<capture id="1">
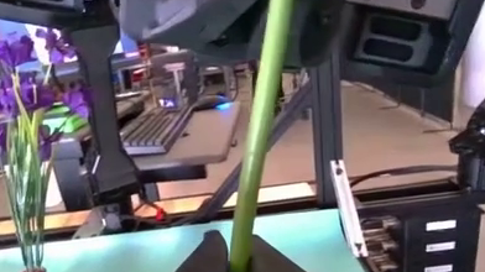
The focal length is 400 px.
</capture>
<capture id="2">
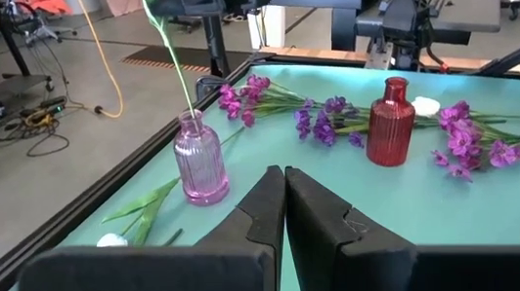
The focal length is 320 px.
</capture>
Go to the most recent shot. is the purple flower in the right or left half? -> Right
